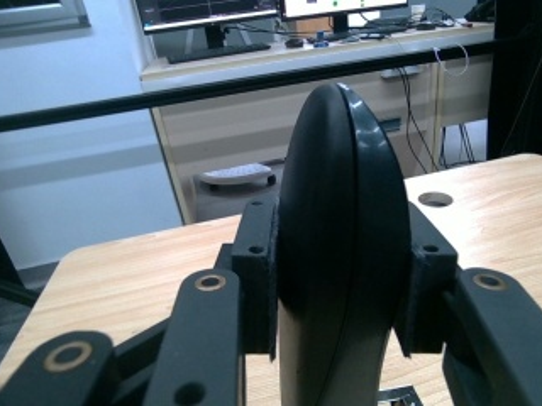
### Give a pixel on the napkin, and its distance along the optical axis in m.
Not found.

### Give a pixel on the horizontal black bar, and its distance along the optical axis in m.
(185, 93), 1.1 metres

